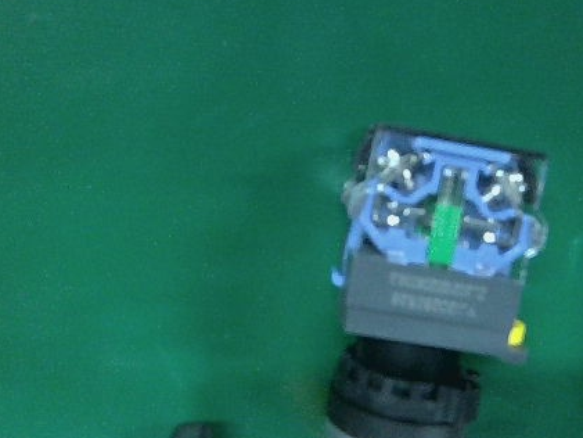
Range to the spot at <96, 158>?
A. 5 inches
B. 2 inches
C. 3 inches
D. 10 inches
A
Give me the range from the camera to the spot at <230, 264>.
A. 11 inches
B. 6 inches
B
How far away from the viewer does the spot at <295, 92> sit?
A. 4 inches
B. 5 inches
C. 2 inches
D. 3 inches
B
Let me know the depth of the spot at <18, 51>.
A. 2 inches
B. 3 inches
C. 1 inch
D. 5 inches
D
What distance is the spot at <216, 114> from the camera at?
A. 5 inches
B. 3 inches
A
Quick one: depth of the spot at <467, 340>?
A. 11 inches
B. 5 inches
B
Find the distance between the spot at <101, 398> and the camera.
A. 11 inches
B. 38 inches
C. 6 inches
D. 20 inches
C
